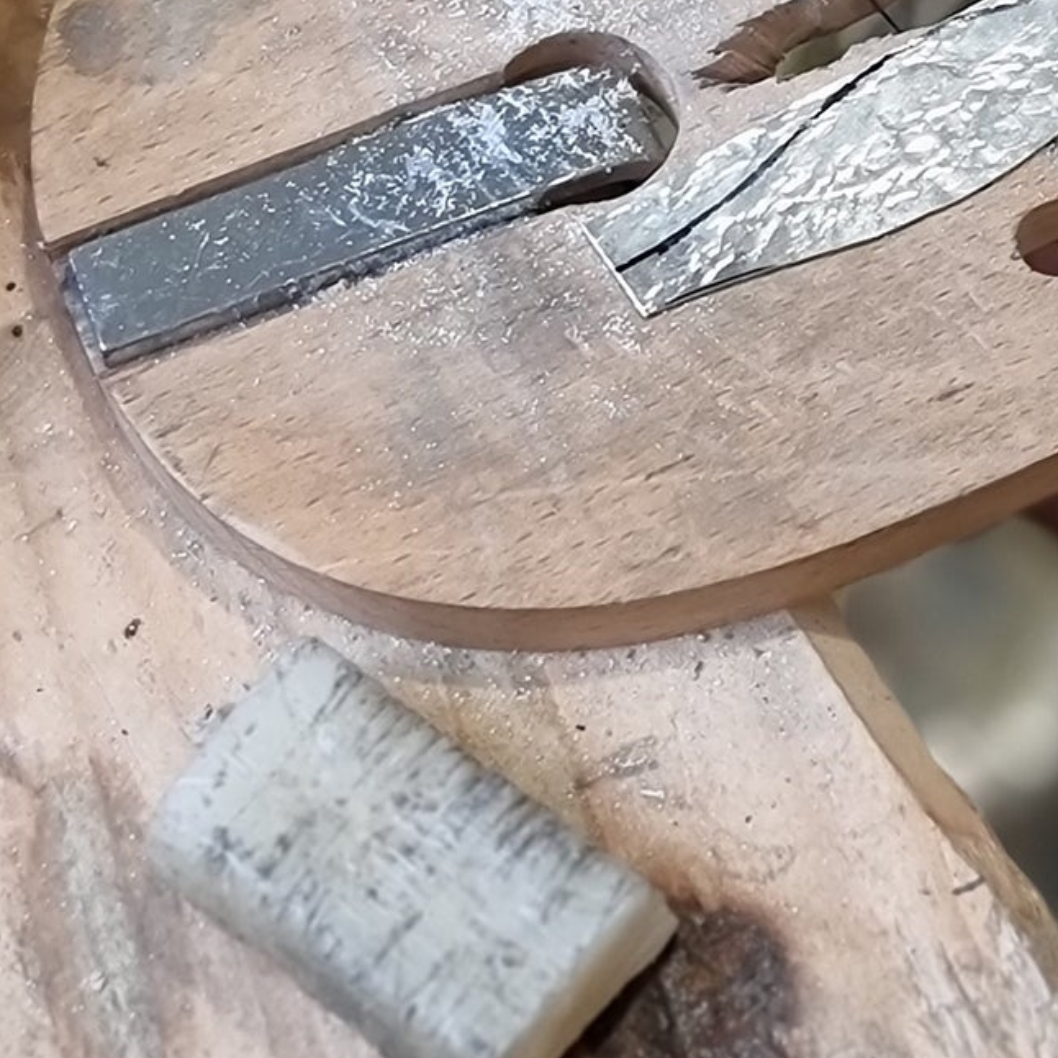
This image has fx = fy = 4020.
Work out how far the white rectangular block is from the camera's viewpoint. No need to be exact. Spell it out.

forty-three centimetres

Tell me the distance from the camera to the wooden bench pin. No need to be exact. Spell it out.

forty-nine centimetres

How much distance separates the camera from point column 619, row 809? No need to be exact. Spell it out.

forty-five centimetres

